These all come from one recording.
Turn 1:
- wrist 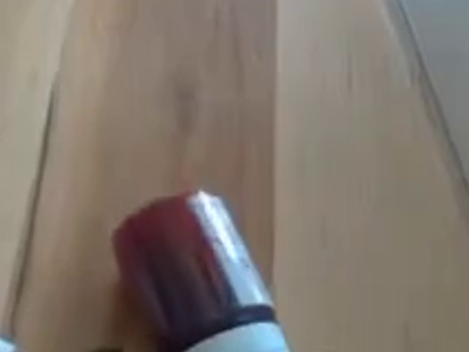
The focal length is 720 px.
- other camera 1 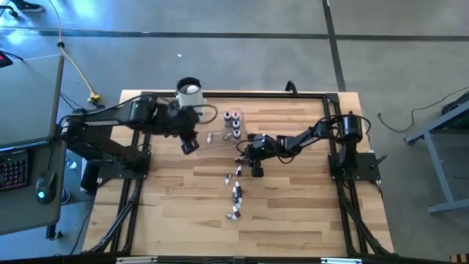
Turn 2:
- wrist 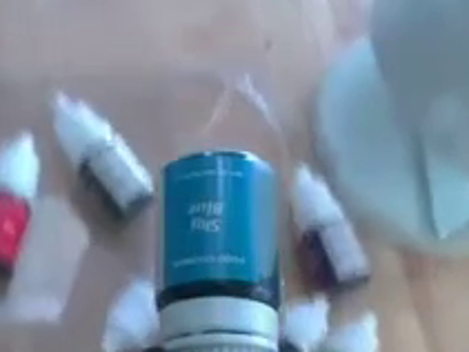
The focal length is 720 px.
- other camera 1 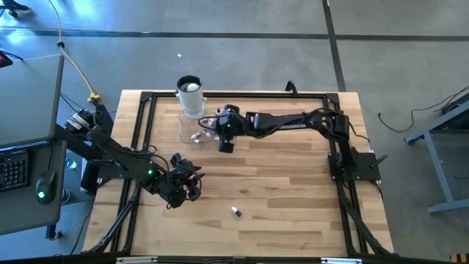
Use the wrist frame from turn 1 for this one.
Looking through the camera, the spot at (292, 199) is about fourteen centimetres away.
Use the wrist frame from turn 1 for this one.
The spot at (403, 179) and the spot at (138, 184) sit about five centimetres from each other.
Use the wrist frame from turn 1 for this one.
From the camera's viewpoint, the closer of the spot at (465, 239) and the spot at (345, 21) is the spot at (465, 239).
